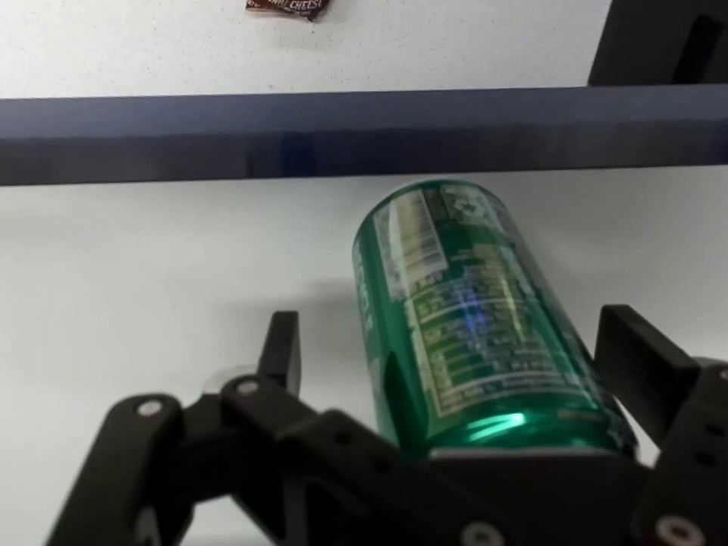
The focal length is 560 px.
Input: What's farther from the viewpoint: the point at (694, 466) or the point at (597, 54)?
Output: The point at (597, 54)
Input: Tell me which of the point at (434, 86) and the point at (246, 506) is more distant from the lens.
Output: The point at (434, 86)
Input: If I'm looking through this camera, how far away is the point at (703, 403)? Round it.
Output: 0.10 m
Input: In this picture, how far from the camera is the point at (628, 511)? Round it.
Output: 0.08 m
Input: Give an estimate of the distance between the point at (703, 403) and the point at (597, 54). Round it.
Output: 0.84 m
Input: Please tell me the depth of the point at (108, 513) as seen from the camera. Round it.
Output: 0.08 m
